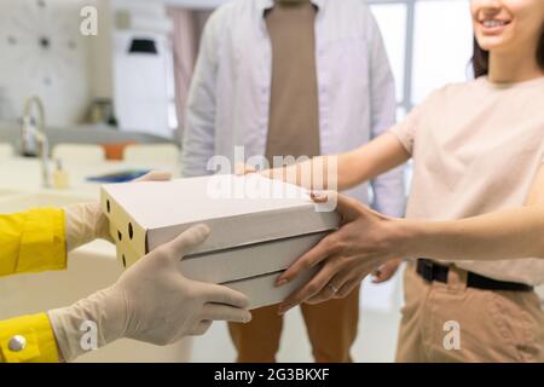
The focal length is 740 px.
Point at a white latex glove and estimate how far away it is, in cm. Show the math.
Pixel: (150, 302)
Edge pixels: (53, 329), (244, 295)
Size in pixels = √((244 - 53)² + (329 - 295)²) = 194 px
True size ≈ 23.2 cm
Distance from the camera = focal length × true size / size in pixels = 740 × 23.2 / 194 = 88.5 cm
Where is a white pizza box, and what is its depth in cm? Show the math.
Pixel: (212, 208)
Edge pixels: (103, 208), (337, 215)
Size in pixels = √((337 - 103)² + (215 - 208)²) = 234 px
True size ≈ 29.4 cm
Distance from the camera = focal length × true size / size in pixels = 740 × 29.4 / 234 = 93.0 cm
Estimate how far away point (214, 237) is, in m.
0.882
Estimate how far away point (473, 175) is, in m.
1.084
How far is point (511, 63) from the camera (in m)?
1.111
